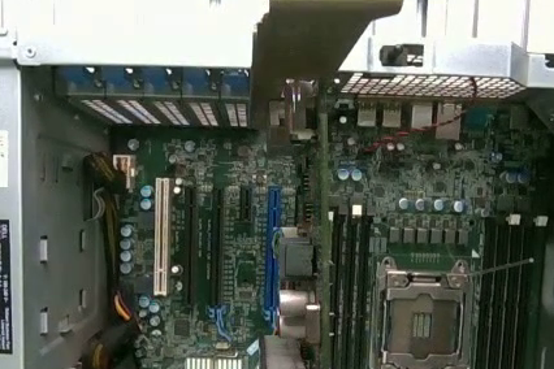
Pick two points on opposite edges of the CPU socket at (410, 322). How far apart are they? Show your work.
Actual size ≈ 7.1 cm
Edge pixels: (372, 321), (465, 325)
Size in the image = √((465 − 372)² + (325 − 321)²) = 93 px
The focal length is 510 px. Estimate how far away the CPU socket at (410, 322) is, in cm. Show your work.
Distance = focal length × actual size / size in the image = 510 × 7.1 / 93 = 38.9 cm
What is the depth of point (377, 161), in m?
0.378
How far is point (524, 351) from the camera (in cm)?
39.0
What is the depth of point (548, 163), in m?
0.379
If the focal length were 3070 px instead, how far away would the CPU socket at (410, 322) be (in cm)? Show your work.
Distance = focal length × actual size / size in the image = 3070 × 7.1 / 93 = 234.4 cm
